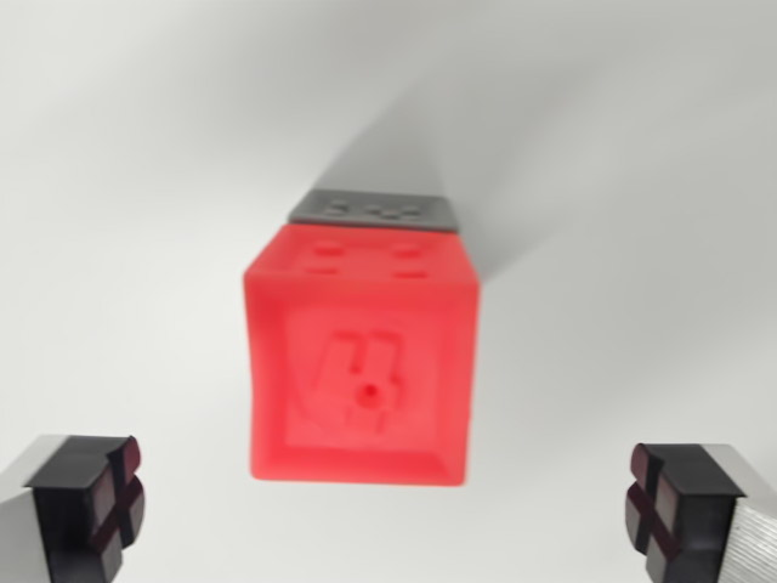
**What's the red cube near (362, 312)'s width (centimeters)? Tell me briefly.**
The red cube near (362, 312): about 5.2 cm.

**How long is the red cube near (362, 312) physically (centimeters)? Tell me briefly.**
around 7.3 cm

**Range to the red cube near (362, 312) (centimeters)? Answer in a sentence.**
The red cube near (362, 312) sits about 14.4 cm away.

